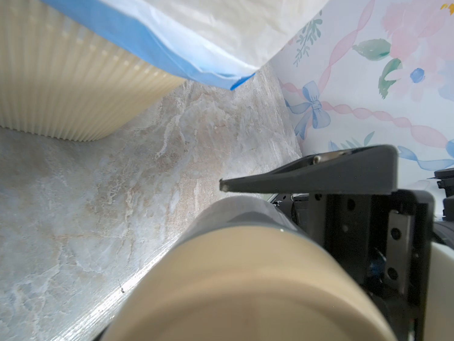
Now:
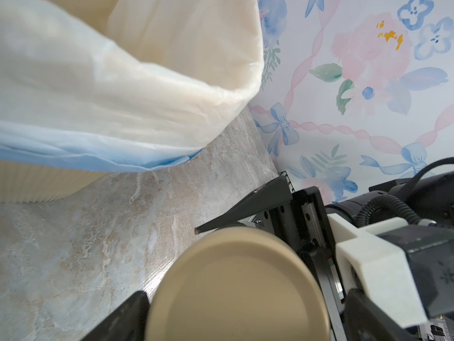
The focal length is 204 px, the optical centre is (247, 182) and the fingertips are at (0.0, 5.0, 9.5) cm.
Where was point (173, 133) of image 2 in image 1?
[232, 29]
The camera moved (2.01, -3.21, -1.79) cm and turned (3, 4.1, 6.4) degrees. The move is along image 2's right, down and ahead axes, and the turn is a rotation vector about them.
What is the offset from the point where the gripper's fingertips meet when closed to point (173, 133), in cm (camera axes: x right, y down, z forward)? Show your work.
Match in image 1: (232, 29)
Lens distortion: small
Without the rotation = (232, 29) rotated by (-3, -4.1, -6.4) degrees = (202, 47)
Disparity in y = 47 - 133 = -86 px
Pixels from centre = 47 - 182 = -135 px
Depth = (focal length × move down - pixels from centre × move ahead) / disparity = (204 × (-3.21) - (-135) × (-1.79)) / (-86) = (-654.84 - 241.65) / (-86) = -896.49 / (-86) = 10.4 cm
Right of the camera = (x - centre x) × depth / focal length = (173 - 247) × 10.4 / 204 = -3.8 cm
Down from the camera = (y - centre y) × depth / focal length = (133 - 182) × 10.4 / 204 = -2.5 cm
From the fingertips = (right, down, depth) - fingertips = (-3.8, -2.5, 10.4) - (0.0, 5.0, 9.5) = (-3.8, -7.5, 0.9) cm
Is that point where the fingertips would close? no
